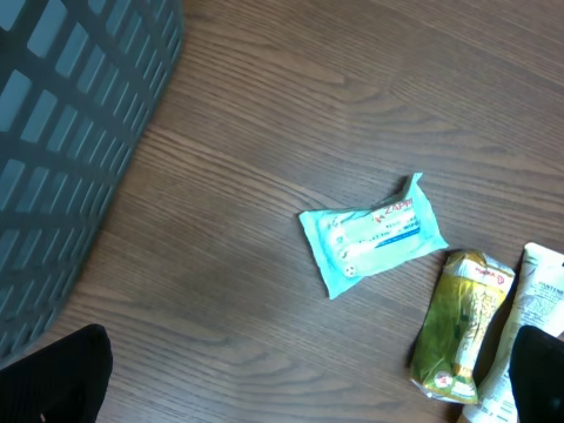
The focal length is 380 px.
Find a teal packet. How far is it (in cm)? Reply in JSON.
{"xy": [364, 241], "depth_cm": 35.0}
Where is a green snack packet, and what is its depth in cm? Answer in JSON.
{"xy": [476, 280], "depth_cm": 34.1}
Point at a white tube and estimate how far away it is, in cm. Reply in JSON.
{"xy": [563, 286], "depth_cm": 35.7}
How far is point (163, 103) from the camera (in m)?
0.369
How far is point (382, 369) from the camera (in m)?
0.376
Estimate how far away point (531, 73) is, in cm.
40.7
